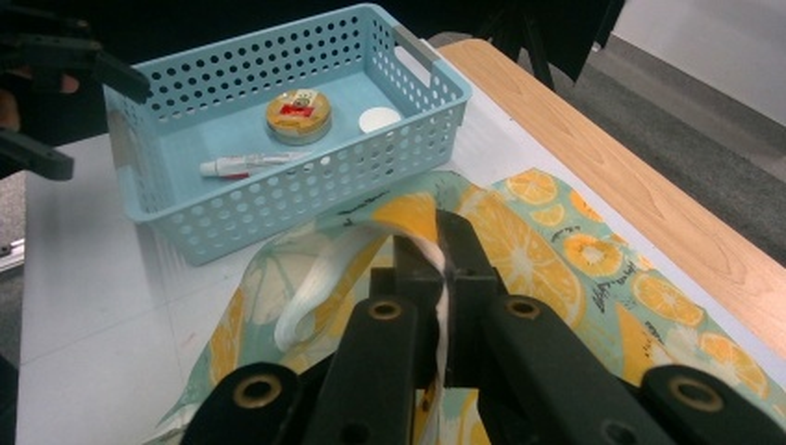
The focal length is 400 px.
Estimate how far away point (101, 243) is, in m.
0.367
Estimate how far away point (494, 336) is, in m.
0.068
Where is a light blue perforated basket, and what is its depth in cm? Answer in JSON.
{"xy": [330, 52], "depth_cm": 48.0}
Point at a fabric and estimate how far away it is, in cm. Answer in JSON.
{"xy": [618, 290], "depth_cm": 31.1}
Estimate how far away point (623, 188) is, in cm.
41.8
